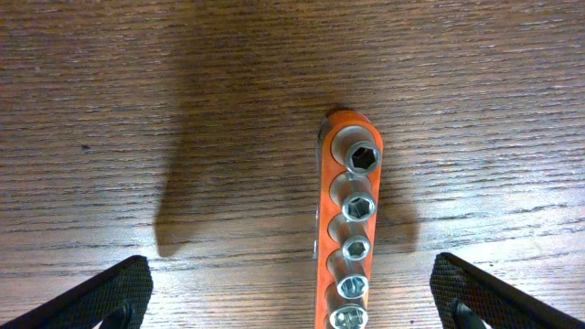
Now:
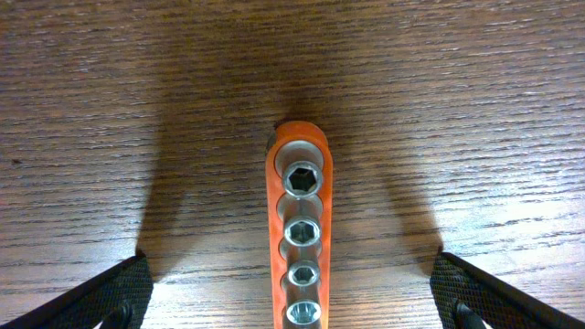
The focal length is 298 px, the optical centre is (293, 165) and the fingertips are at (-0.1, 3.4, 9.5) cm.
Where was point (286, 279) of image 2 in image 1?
[335, 256]
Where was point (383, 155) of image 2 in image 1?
[423, 143]
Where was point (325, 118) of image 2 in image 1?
[372, 108]
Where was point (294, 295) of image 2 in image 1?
[343, 271]
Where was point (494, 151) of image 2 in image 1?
[524, 140]
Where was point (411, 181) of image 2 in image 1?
[447, 168]
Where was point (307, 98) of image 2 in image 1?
[357, 89]
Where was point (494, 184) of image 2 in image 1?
[523, 171]
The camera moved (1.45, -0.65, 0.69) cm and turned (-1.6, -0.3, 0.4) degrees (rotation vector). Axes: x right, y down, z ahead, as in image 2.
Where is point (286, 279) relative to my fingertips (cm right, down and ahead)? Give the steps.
In image 1: (335, 256)
Lens distortion: small
Without the rotation = (335, 256) rotated by (1.6, 0.3, -0.4) degrees = (337, 247)
Parallax in x = 337 - 286 = 51 px
Pixels from centre = 337 - 293 = 44 px
Depth = (focal length * move right - pixels from centre * move ahead) / parallax = (298 * 1.45 - 44 * 0.69) / 51 = (432.1 - 30.36) / 51 = 401.74 / 51 = 7.9 cm
Right of the camera = (x - centre x) * depth / focal length = (286 - 293) * 7.9 / 298 = -0.2 cm
Down from the camera = (y - centre y) * depth / focal length = (279 - 165) * 7.9 / 298 = 3.0 cm
From the fingertips = (right, down, depth) - fingertips = (-0.2, 3.0, 7.9) - (-0.1, 3.4, 9.5) = (-0.1, -0.4, -1.6) cm
Between the fingers? maybe
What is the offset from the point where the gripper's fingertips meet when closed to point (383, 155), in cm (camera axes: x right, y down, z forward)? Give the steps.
In image 1: (423, 143)
Lens distortion: small
Without the rotation = (423, 143) rotated by (1.6, 0.3, -0.4) degrees = (425, 134)
Parallax in x = 425 - 383 = 42 px
Pixels from centre = 425 - 293 = 132 px
Depth = (focal length * move right - pixels from centre * move ahead) / parallax = (298 * 1.45 - 132 * 0.69) / 42 = (432.1 - 91.08) / 42 = 341.02 / 42 = 8.1 cm
Right of the camera = (x - centre x) * depth / focal length = (383 - 293) * 8.1 / 298 = 2.4 cm
Down from the camera = (y - centre y) * depth / focal length = (155 - 165) * 8.1 / 298 = -0.3 cm
From the fingertips = (right, down, depth) - fingertips = (2.4, -0.3, 8.1) - (-0.1, 3.4, 9.5) = (2.5, -3.7, -1.4) cm
Between the fingers? no
